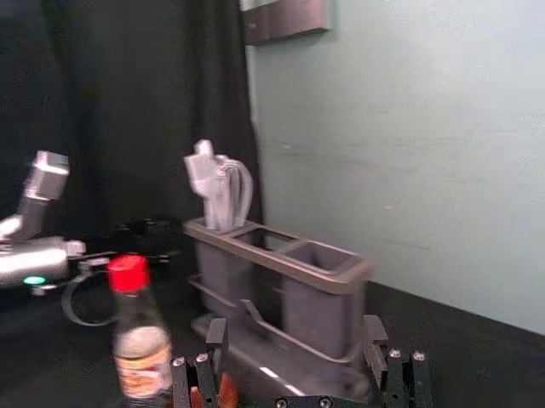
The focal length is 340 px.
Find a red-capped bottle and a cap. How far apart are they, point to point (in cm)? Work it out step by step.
Red-capped bottle: at (142, 348), depth ≈ 30.6 cm
Cap: at (128, 269), depth ≈ 28.6 cm
Offset in the image plane ≈ 7.6 cm
Depth offset = 30.6 - 28.6 = 2.0 cm
Straight-line distance = √(offset in the image plane² + depth offset²) = √(7.6² + 2.0²) = 7.9 cm
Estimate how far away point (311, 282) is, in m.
0.294
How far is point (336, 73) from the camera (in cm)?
84.5
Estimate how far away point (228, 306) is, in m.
0.414
